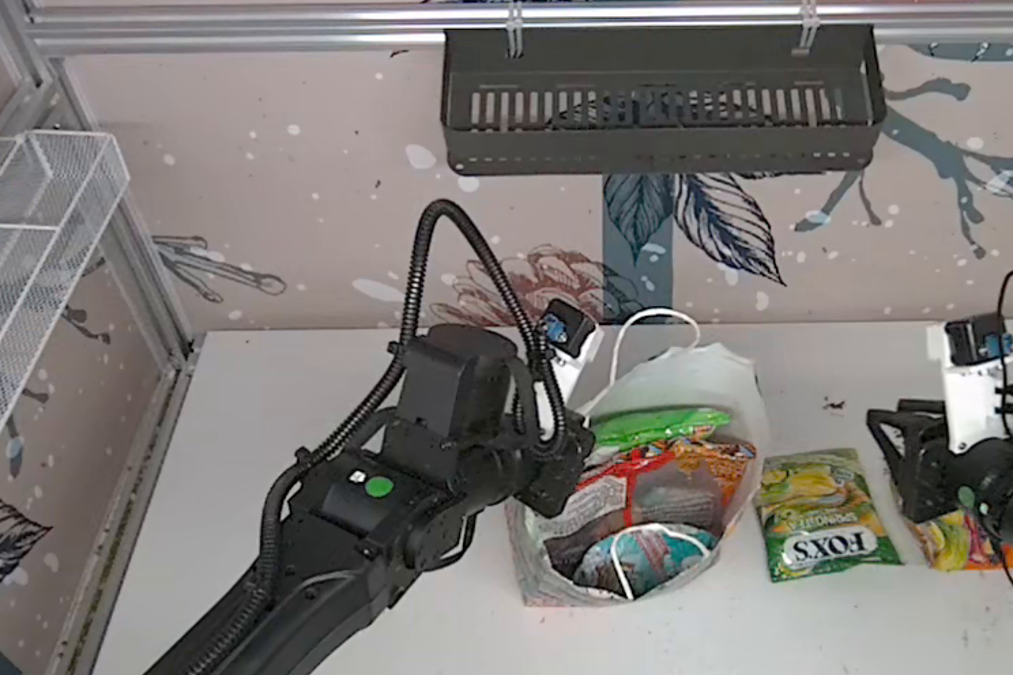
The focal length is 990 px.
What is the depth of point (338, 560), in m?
0.526
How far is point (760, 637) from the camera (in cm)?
97.2
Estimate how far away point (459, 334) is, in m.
0.623
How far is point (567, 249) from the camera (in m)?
1.193
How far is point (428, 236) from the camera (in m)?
0.589
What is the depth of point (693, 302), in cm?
125.0
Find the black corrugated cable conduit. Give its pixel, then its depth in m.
(394, 362), 0.600 m
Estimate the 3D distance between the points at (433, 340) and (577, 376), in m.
0.135
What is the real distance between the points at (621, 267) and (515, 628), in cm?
46.5
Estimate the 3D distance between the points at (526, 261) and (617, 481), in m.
0.425
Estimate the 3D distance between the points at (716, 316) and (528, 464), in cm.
62.6
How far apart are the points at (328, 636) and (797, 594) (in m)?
0.591
